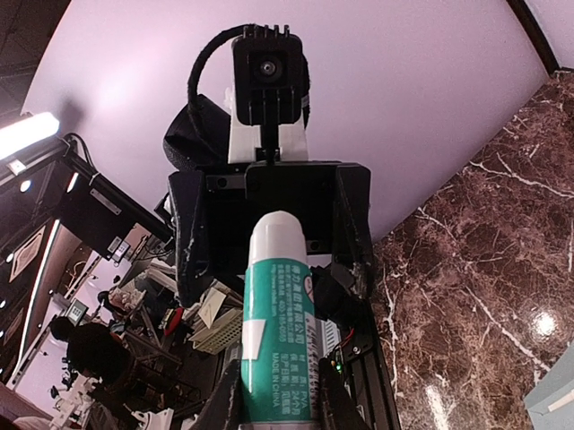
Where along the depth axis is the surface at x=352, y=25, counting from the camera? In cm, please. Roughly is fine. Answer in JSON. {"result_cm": 52}
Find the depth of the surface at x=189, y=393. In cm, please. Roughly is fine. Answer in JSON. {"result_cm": 241}
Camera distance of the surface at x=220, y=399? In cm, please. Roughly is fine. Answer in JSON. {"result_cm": 7}
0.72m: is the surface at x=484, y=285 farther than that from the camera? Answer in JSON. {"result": false}
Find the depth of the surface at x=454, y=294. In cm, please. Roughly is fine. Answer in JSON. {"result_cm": 44}
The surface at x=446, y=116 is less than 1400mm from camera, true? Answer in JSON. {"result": true}
